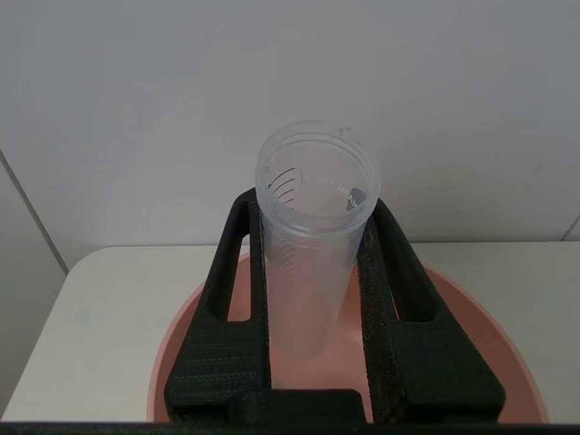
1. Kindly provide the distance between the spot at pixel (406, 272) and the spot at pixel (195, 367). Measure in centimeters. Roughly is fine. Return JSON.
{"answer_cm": 5}
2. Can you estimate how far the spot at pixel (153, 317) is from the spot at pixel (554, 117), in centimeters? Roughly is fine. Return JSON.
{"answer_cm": 29}
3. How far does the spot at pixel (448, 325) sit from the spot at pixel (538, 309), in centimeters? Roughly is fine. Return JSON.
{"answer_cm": 24}
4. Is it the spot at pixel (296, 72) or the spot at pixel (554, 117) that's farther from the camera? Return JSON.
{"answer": "spot at pixel (554, 117)"}
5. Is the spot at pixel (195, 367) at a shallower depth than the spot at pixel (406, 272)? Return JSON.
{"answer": true}
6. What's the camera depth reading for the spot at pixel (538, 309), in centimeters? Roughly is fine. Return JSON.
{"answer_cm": 27}
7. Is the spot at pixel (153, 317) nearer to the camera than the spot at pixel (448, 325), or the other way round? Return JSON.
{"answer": "spot at pixel (448, 325)"}
